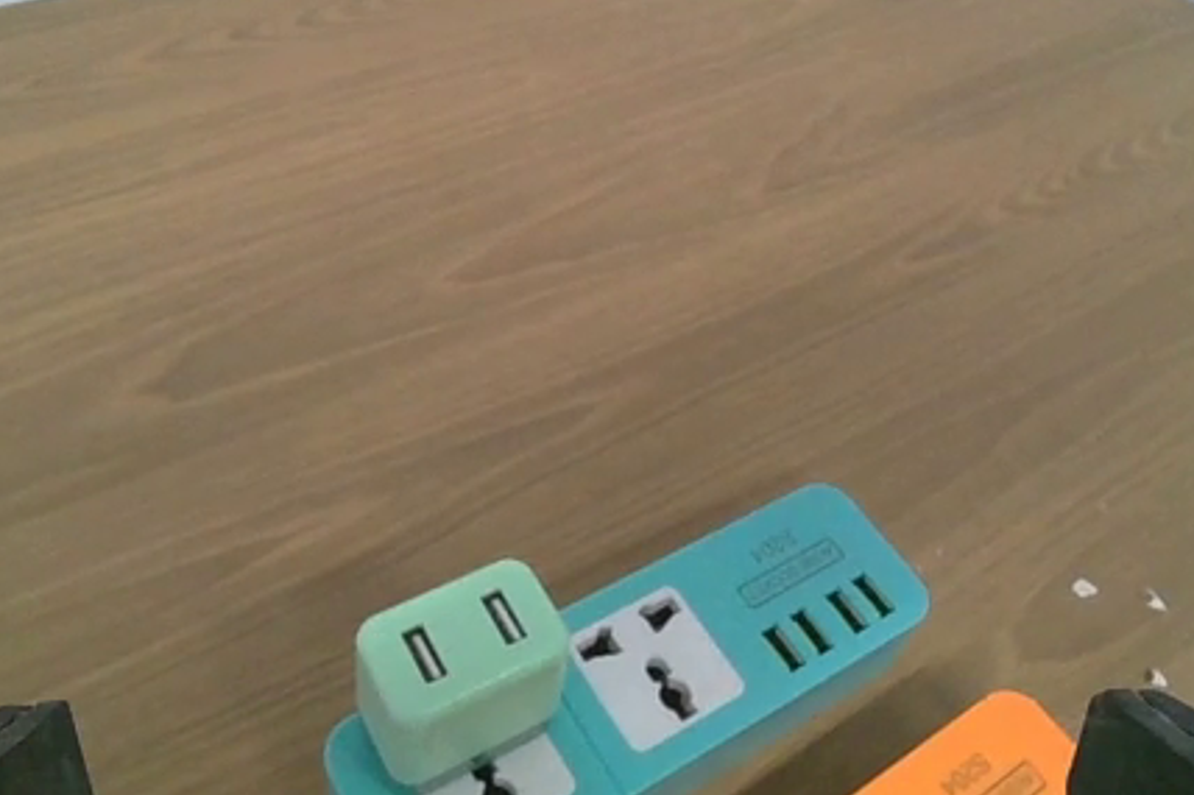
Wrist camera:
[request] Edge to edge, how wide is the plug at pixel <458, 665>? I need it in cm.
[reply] 4.4 centimeters
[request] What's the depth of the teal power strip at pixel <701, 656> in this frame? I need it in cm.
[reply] 27.3 centimeters
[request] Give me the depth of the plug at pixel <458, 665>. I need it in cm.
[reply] 21.8 centimeters
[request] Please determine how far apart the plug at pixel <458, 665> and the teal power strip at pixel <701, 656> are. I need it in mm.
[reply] 79 millimeters
